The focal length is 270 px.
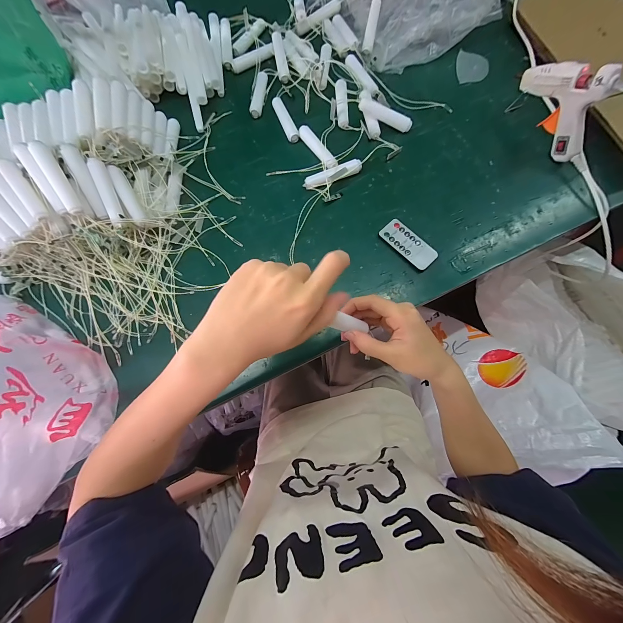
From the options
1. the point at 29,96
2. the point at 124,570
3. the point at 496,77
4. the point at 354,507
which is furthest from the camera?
the point at 496,77

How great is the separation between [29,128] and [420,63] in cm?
63.4

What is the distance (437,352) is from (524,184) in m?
0.351

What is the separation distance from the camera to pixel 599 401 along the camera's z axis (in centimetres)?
61.5

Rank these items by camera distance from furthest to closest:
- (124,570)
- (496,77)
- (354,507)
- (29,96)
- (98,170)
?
(496,77) → (29,96) → (98,170) → (354,507) → (124,570)

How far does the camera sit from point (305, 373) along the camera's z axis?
66.1 cm

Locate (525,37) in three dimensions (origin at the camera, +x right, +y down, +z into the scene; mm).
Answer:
(365, -467, 456)

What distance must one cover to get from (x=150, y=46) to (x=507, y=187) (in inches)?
24.61

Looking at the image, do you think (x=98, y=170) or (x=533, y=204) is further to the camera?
(x=533, y=204)

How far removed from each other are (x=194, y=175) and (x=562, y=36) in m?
0.758

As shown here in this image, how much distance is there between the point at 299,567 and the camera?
0.679 ft

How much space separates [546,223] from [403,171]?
0.224 metres

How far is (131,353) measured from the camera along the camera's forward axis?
363 mm

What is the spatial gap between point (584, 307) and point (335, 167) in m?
0.842

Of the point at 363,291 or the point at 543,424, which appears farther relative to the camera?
the point at 543,424

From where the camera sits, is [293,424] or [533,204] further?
[293,424]

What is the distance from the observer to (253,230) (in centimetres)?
40.6

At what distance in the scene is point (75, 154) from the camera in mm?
345

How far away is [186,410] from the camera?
214 millimetres

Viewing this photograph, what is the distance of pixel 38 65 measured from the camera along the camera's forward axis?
0.409 m

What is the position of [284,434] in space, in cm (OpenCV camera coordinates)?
(-5.6, 25.3, 55.1)

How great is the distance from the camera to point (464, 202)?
405 millimetres

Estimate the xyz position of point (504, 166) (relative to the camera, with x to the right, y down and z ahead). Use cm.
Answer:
(30.8, -23.2, 42.8)
